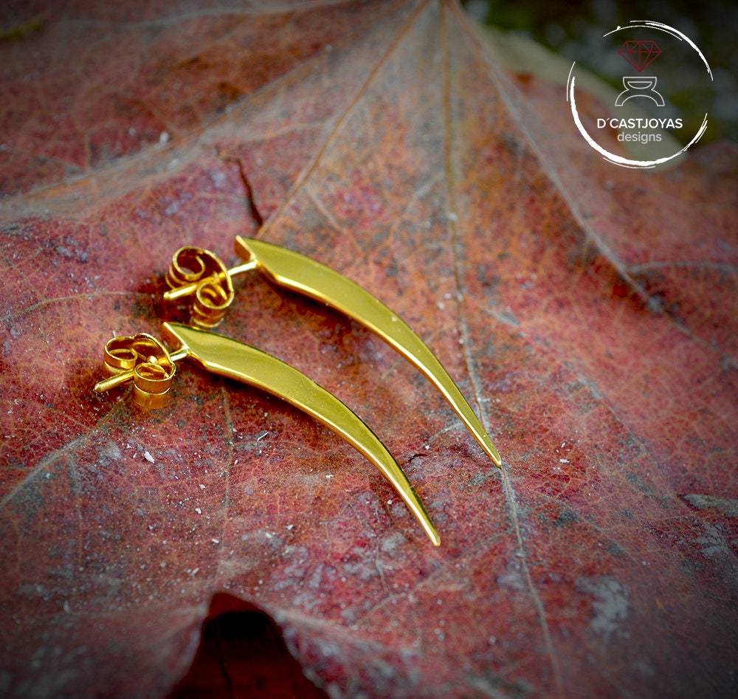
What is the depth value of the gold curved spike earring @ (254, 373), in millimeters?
103 mm
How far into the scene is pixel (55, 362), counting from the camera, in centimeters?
9.9 cm
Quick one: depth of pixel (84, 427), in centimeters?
9.7 cm
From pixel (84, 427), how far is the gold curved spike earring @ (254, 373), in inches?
0.7 in
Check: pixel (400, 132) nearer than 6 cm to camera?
nope
